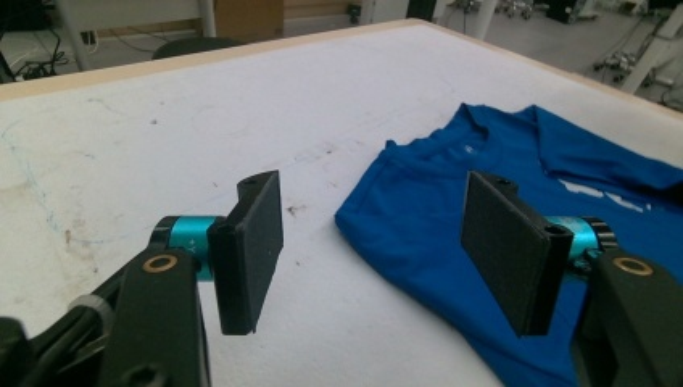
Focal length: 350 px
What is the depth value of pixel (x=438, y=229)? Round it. Approximately 23 centimetres.
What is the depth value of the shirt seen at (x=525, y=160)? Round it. Approximately 31 centimetres.
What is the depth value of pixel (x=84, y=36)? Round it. Approximately 193 centimetres.
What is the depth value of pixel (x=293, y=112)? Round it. Approximately 34 centimetres.
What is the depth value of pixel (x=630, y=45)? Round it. Approximately 291 centimetres.
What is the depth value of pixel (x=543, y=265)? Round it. Approximately 7 centimetres.
